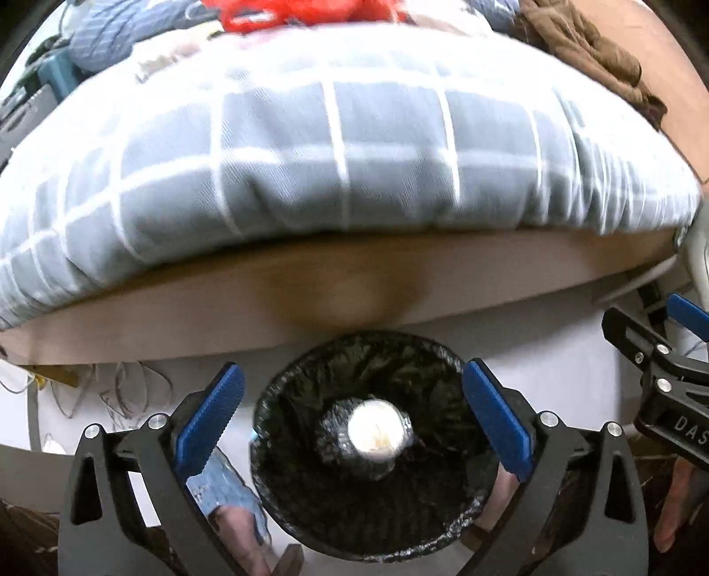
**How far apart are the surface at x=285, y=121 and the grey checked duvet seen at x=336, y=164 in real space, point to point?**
2.6 centimetres.

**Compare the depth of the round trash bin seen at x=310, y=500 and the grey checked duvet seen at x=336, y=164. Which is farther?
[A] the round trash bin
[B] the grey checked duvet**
[A]

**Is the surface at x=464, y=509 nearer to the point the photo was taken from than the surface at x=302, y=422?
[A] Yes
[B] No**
[A]

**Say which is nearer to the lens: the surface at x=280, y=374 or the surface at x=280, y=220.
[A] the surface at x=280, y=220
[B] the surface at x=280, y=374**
[A]

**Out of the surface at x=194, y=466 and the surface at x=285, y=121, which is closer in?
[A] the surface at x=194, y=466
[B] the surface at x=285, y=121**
[A]

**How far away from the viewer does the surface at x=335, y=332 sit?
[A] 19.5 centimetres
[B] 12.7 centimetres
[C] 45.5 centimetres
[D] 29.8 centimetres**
[D]

